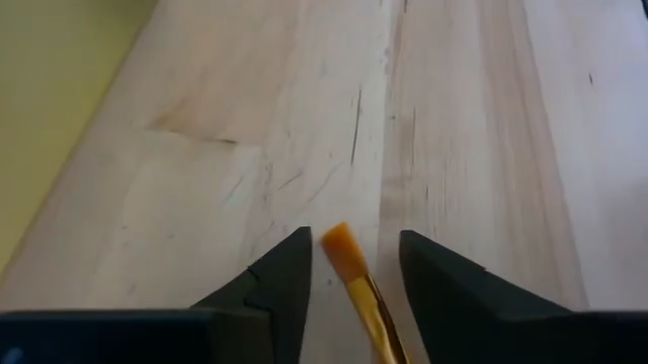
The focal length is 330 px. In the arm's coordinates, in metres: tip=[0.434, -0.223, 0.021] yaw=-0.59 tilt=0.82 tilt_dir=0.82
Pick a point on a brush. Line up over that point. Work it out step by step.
Brush: pixel (353, 273)
Where the gripper would land: (355, 244)
Offset right in the image ≈ -0.001 m
Offset up in the image ≈ -0.010 m
Image right, in the arm's axes = (cos(yaw), sin(yaw)) = (cos(-0.59), sin(-0.59)) = (0.831, -0.556)
Image up, in the arm's axes = (-sin(yaw), cos(yaw)) = (0.556, 0.831)
Move = offset right · image right + offset up · image up = -0.001 · (0.831, -0.556) + (-0.010) · (0.556, 0.831) = (-0.006, -0.008) m
Goal = tip + move = (0.434, -0.223) + (-0.006, -0.008) = (0.428, -0.231) m
Distance to move = √((-0.006)² + (-0.008)²) = 0.010 m
Already lined up (within 0.02 m)? 0.010 < 0.02, so yes
